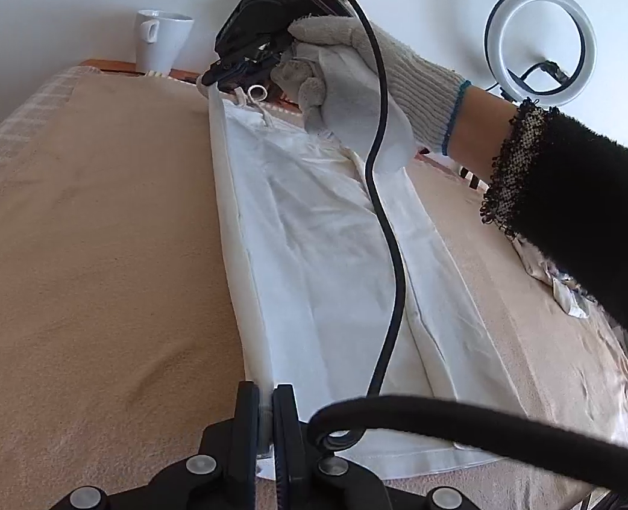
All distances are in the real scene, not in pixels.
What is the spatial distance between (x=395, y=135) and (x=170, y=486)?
238 millimetres

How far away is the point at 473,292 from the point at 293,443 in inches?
13.31

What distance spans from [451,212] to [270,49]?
34.9 centimetres

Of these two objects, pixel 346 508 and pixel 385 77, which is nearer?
pixel 346 508

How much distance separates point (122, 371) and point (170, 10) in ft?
1.817

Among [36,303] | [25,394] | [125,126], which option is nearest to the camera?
[25,394]

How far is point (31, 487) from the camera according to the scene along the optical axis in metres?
0.097

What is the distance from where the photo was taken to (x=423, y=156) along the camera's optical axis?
28.43 inches

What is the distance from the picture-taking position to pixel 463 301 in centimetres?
32.5

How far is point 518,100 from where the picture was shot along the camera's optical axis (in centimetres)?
59.4

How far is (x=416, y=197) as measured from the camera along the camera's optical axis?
0.441 meters

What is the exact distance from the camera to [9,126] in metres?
0.262

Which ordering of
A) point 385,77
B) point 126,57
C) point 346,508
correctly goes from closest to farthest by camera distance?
point 346,508, point 385,77, point 126,57

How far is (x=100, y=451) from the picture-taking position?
126 millimetres

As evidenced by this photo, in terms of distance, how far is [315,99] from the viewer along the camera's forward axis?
0.251 meters

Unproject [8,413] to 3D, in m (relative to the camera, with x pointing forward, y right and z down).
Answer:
(0.114, -0.137, 0.070)

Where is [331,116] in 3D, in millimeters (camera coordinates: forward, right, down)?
(252, 15, -99)

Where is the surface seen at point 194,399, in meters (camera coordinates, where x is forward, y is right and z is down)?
(0.166, -0.058, 0.071)

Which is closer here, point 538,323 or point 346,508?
point 346,508

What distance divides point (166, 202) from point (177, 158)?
2.75 inches

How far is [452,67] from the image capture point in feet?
1.997

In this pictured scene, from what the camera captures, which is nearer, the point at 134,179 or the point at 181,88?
the point at 134,179

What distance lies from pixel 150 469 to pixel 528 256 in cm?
60.3
